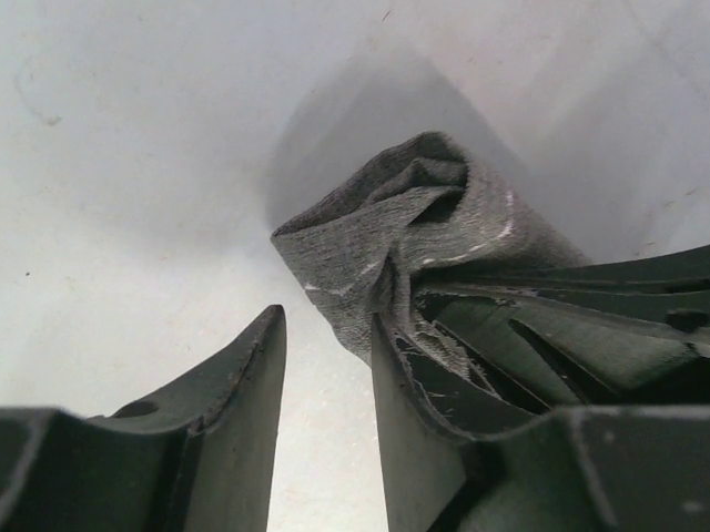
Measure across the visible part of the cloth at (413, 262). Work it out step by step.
Actual size ≈ 7.4 cm
Opposite edges: (337, 337), (501, 178)
Size in the image = √((501 − 337)² + (337 − 178)²) = 228 px
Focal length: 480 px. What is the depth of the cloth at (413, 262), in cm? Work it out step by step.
Distance from the camera = focal length × actual size / size in the image = 480 × 7.4 / 228 = 15.6 cm
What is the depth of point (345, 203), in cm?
15.5
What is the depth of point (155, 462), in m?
0.048
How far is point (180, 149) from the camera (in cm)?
15.0
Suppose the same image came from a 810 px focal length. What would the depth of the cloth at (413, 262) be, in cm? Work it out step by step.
Distance from the camera = focal length × actual size / size in the image = 810 × 7.4 / 228 = 26.3 cm
